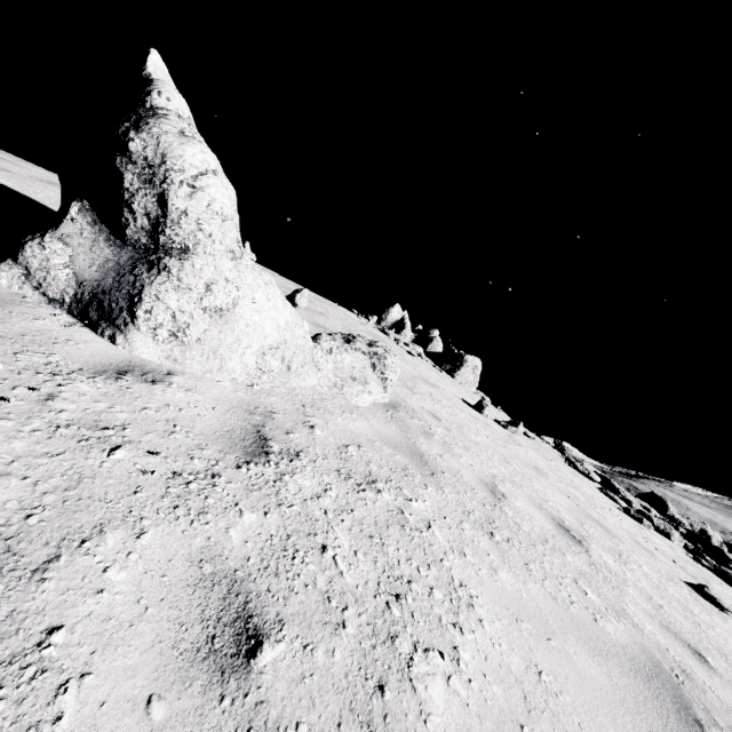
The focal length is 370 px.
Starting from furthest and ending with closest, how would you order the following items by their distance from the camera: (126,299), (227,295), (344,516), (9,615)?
(227,295) > (126,299) > (344,516) > (9,615)

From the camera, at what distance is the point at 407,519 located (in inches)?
107

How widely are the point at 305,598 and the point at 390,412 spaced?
400 centimetres

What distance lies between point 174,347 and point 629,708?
3.91m

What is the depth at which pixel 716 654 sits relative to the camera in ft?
11.2

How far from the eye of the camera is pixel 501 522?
3717mm

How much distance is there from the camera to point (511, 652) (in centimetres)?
195

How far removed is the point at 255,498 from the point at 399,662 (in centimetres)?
107

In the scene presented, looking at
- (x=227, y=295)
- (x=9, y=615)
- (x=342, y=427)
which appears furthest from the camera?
(x=342, y=427)

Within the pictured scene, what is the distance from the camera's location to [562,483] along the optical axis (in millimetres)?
8102

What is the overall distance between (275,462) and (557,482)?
736 cm

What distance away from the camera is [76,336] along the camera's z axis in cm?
281

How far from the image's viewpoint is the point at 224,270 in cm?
340

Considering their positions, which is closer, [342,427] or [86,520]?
[86,520]

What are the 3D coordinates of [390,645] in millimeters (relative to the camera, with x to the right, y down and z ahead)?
(108, 1230, 1610)

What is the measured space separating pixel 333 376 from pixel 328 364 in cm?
21

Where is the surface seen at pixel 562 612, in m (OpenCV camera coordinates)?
(1.41, 1.77, 2.63)

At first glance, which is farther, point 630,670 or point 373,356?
point 373,356

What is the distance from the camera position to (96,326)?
3.04m

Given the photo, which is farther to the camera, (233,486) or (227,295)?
(227,295)

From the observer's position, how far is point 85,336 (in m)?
2.88

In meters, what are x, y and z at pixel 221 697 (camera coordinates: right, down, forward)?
(-0.45, 1.02, 1.13)

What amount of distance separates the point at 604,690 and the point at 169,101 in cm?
523
